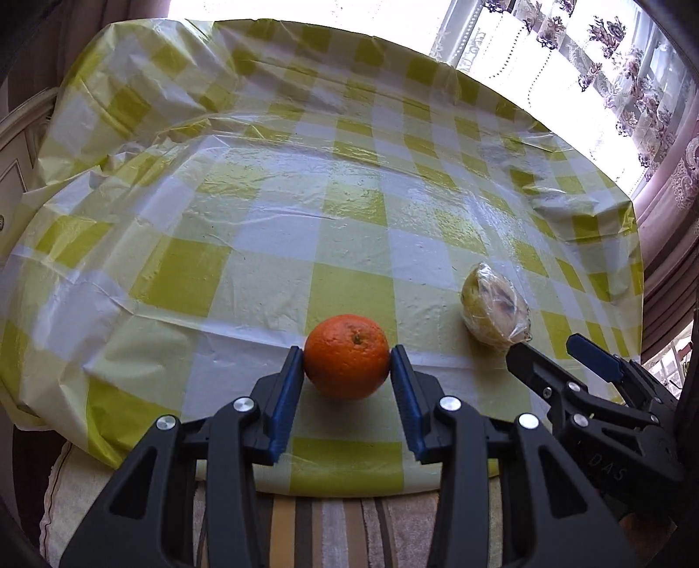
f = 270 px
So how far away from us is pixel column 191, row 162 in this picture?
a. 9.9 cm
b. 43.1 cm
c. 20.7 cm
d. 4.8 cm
c
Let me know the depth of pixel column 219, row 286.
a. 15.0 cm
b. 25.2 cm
a
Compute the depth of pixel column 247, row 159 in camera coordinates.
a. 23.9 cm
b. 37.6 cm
a
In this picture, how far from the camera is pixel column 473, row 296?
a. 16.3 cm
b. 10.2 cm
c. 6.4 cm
a
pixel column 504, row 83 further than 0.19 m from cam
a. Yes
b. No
a
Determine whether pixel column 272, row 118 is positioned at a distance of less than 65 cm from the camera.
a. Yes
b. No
a
